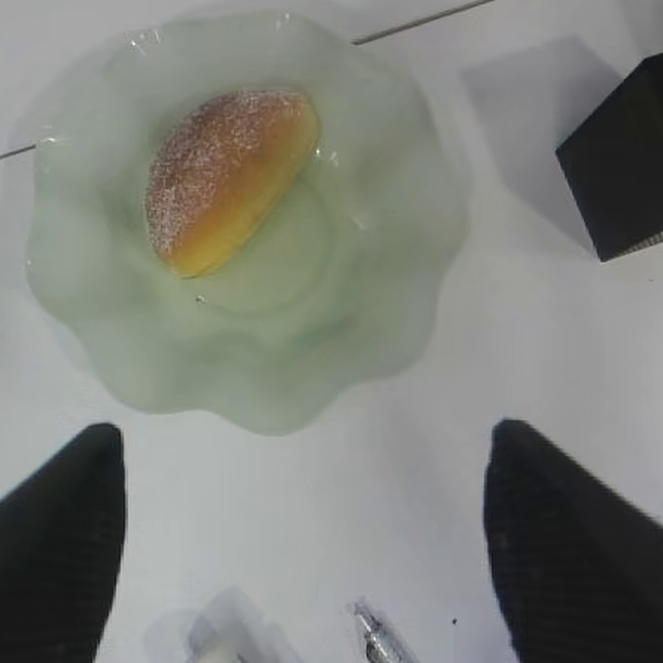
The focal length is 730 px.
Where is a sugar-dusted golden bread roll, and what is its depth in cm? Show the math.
Position in the image: (228, 163)
Edges: (158, 253), (284, 91)
Size in the image = sqrt((284 - 158)**2 + (253 - 91)**2) = 205 px
Physical size ~ 10.7 cm
Depth = focal length * physical size / size in the image = 730 * 10.7 / 205 = 38.1 cm
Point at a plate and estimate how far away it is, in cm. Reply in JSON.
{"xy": [322, 306], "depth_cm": 40.9}
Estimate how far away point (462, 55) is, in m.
0.443
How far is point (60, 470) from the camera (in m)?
0.100
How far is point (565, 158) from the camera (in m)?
0.422
